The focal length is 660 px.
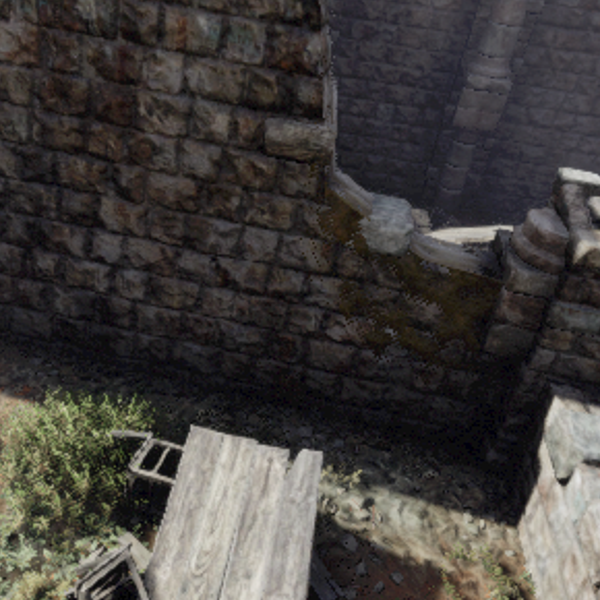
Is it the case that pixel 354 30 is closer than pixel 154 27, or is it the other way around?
pixel 154 27

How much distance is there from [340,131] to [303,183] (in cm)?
973

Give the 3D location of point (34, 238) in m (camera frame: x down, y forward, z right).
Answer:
(-0.80, 8.19, -3.37)

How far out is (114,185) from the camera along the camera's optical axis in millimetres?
7652

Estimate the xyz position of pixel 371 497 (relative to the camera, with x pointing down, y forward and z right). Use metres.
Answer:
(2.25, 8.22, 0.81)

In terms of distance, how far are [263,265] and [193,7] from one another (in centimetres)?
312

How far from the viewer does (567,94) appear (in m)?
15.5

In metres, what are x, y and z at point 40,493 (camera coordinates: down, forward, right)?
(1.96, 7.09, -2.71)

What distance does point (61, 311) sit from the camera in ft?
28.8

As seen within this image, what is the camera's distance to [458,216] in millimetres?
16754

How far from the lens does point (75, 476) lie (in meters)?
7.41

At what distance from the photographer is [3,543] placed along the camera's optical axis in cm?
662

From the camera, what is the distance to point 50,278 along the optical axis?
27.9 feet

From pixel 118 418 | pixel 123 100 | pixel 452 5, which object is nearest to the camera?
pixel 123 100

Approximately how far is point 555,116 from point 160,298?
11.7 m

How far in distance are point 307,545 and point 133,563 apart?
1.58 metres

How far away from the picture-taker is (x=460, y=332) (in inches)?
323

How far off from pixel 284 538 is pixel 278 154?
3.85 meters

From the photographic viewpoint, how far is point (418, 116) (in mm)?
16180

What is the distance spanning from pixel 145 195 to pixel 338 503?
4210 mm

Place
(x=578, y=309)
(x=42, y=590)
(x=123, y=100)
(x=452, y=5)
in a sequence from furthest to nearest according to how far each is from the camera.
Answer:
(x=452, y=5)
(x=578, y=309)
(x=123, y=100)
(x=42, y=590)

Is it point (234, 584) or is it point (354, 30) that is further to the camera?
point (354, 30)

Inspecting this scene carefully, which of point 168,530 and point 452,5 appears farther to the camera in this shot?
point 452,5
